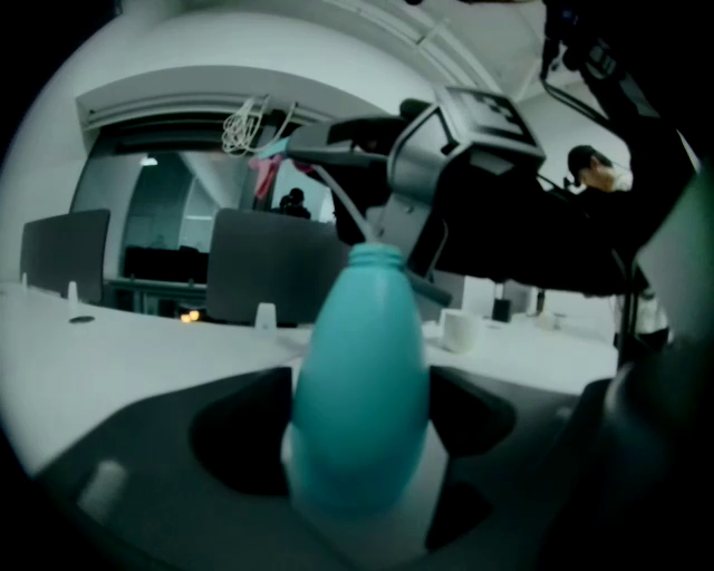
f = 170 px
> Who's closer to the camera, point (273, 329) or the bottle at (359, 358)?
bottle at (359, 358)
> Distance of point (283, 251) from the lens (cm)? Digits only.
33.3
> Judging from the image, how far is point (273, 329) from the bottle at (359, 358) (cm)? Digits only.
33.6
